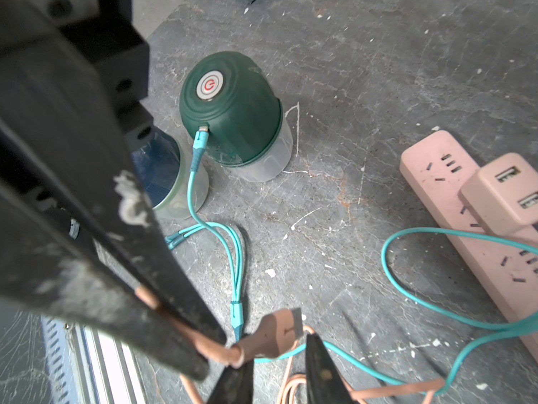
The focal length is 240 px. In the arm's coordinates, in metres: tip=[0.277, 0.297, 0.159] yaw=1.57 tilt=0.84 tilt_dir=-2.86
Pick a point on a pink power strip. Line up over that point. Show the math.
Pink power strip: at (518, 279)
Spot straight below the gripper: (284, 343)
Offset right in the picture ≈ 0.137 m
Offset up in the picture ≈ 0.027 m
Picture right, in the arm's axes = (cos(yaw), sin(yaw)) = (cos(1.57), sin(1.57)) = (0.001, 1.000)
Picture up, in the arm's axes = (-sin(yaw), cos(yaw)) = (-1.000, 0.001)
Move = offset right × picture right + offset up × picture up = 0.137 × (0.001, 1.000) + 0.027 × (-1.000, 0.001) = (-0.027, 0.137) m
Target = tip + move = (0.277, 0.297) + (-0.027, 0.137) = (0.250, 0.434) m
Length of the move = √((-0.027)² + 0.137²) = 0.140 m
Already lined up (within 0.02 m)? 0.140 ≥ 0.02, so no
